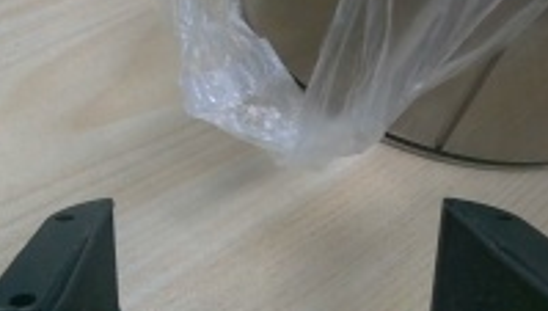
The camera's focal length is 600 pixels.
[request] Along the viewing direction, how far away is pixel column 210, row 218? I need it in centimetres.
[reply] 15.1 centimetres
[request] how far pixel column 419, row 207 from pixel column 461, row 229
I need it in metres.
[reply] 0.075 metres
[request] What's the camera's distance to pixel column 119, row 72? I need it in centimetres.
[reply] 17.8 centimetres
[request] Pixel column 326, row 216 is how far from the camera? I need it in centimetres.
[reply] 15.9 centimetres
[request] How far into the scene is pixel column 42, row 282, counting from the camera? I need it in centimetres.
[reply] 7.0 centimetres
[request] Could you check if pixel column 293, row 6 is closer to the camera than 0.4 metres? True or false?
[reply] True
